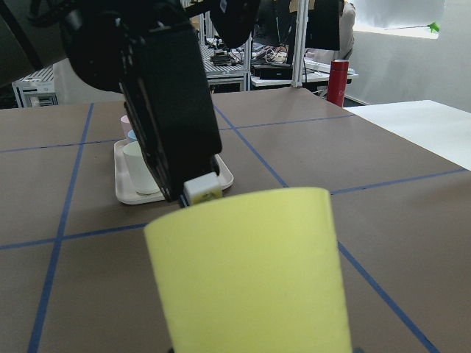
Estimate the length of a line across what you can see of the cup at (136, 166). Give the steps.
Actual span ≈ 9.8 cm
Edges: (127, 145), (149, 194)
Span in the image = √((149 - 127)² + (194 - 145)²) = 54 px
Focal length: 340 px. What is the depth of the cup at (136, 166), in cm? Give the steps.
Distance = focal length × actual span / span in the image = 340 × 9.8 / 54 = 61.7 cm
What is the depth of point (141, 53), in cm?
17.2
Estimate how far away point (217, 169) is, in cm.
22.2
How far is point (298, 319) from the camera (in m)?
0.118
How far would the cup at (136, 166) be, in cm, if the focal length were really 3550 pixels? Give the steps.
Distance = focal length × actual span / span in the image = 3550 × 9.8 / 54 = 644.3 cm
